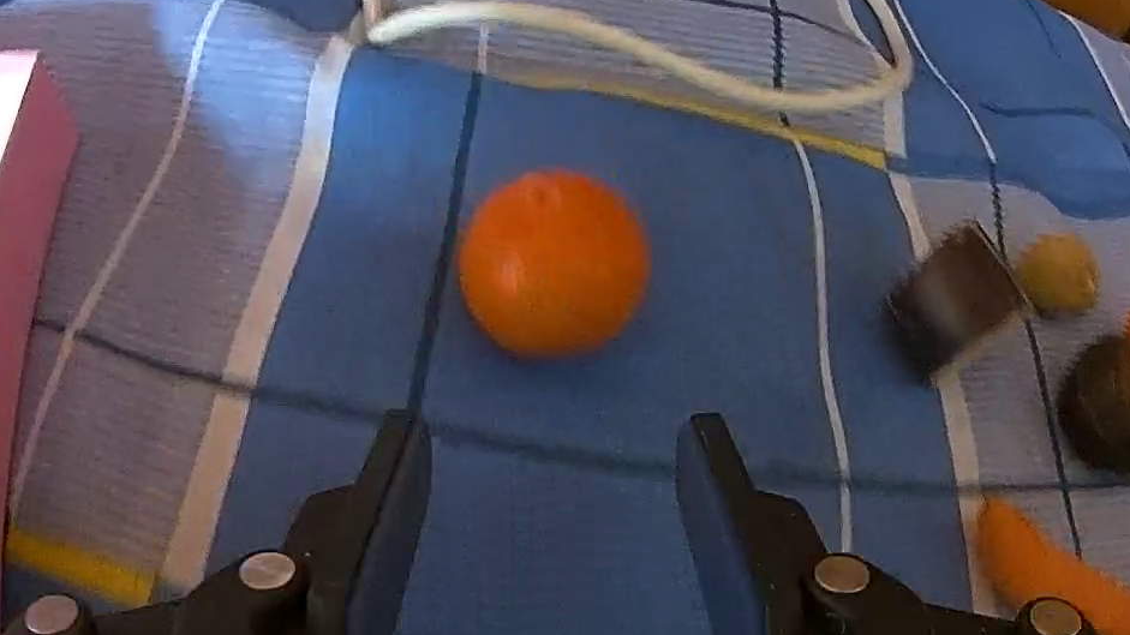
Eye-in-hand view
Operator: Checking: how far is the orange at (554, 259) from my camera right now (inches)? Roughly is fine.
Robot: Looks like 5 in.
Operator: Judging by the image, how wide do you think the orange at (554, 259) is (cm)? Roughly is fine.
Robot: My estimate is 4 cm.
